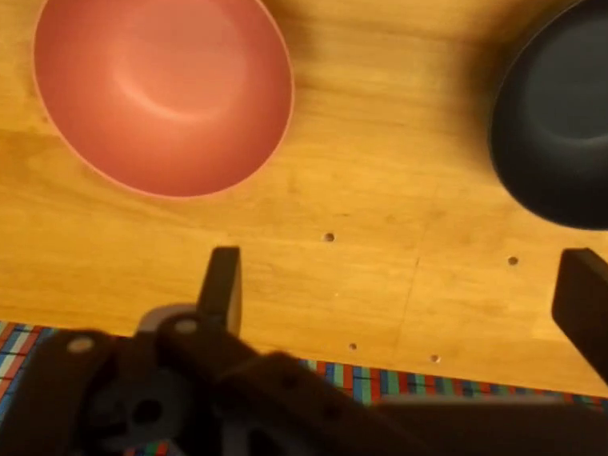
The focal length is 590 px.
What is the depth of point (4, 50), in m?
0.447
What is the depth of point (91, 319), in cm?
59.5
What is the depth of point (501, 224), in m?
0.495
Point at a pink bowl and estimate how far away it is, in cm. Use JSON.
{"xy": [162, 69], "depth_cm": 44.5}
